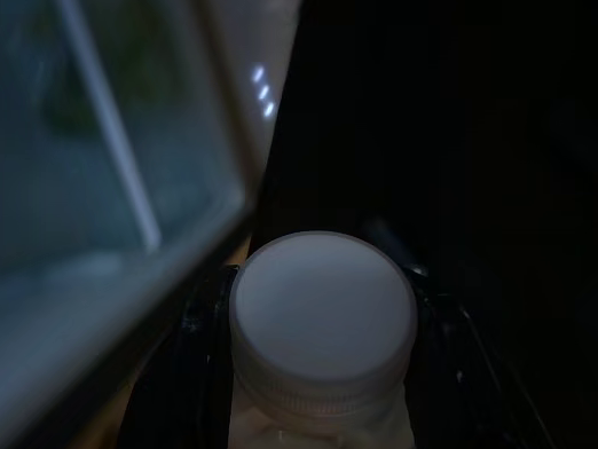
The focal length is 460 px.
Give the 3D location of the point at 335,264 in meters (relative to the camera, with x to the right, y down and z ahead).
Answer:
(0.007, 0.008, 0.093)

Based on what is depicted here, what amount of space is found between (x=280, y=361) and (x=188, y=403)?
17mm

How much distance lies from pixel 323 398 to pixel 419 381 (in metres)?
0.020

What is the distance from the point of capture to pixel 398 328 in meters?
0.083

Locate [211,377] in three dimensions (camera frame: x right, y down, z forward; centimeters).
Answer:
(-1.4, 2.5, 7.3)

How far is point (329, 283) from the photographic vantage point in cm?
8.9

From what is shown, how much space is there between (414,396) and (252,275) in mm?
39

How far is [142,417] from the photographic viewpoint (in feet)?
0.215

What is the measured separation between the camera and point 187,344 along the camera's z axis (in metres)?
0.078

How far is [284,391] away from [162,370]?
0.021m

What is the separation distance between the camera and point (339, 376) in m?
0.076

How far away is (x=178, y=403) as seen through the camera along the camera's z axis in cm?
6.7

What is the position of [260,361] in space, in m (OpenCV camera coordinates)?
(-0.007, 0.023, 0.077)

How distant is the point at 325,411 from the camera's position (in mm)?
78

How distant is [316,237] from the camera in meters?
0.098

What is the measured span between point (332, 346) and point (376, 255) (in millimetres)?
24

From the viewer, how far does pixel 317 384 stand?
75mm

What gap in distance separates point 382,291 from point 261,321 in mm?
24
